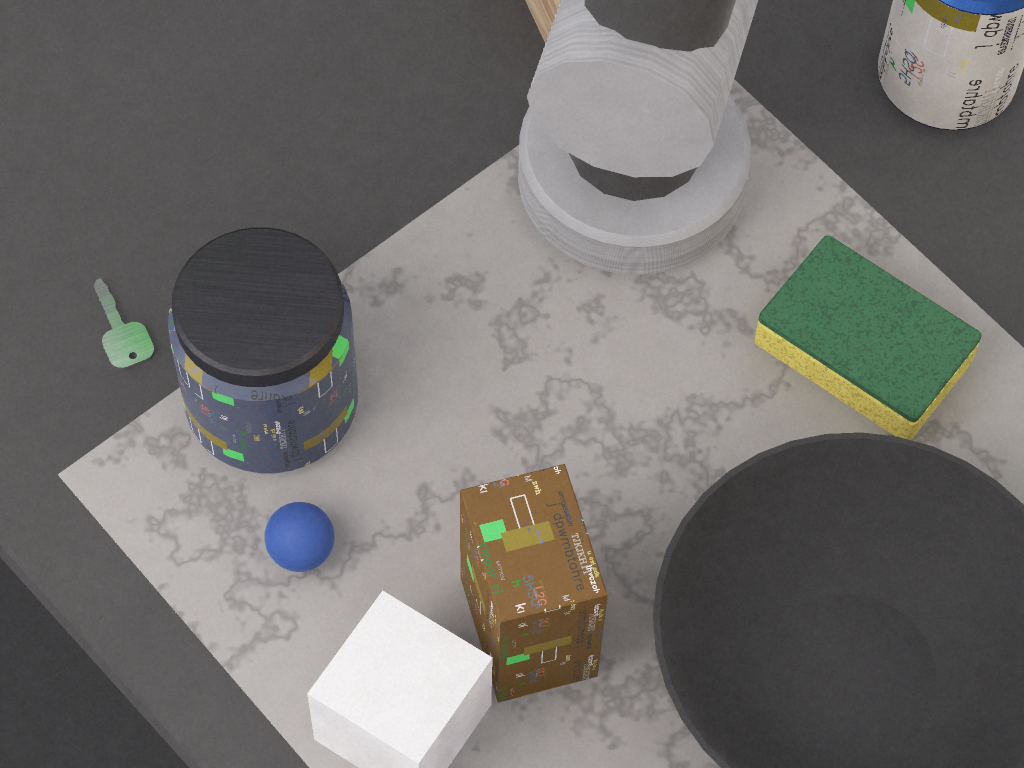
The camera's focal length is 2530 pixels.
Relative to the camera, the bowl @ (848, 610) sits at a depth of 47.0 inches.
The z-distance from the camera to the sponge @ (867, 338) is 48.6 inches.
The scene depth at the block @ (400, 691) is 43.8 inches.
From the viewpoint of this photo, the spot at (547, 4) is 51.9 inches away.
The real-world distance between the bowl @ (848, 610) and the spot at (169, 136) is approximately 16.9 inches.
The estimated distance from the sponge @ (867, 338) to the block @ (400, 691) is 11.8 inches.
From where the picture was taken, the box @ (532, 582) is about 43.1 inches away.
Measured from the camera, the spot at (839, 245) is 49.6 inches away.
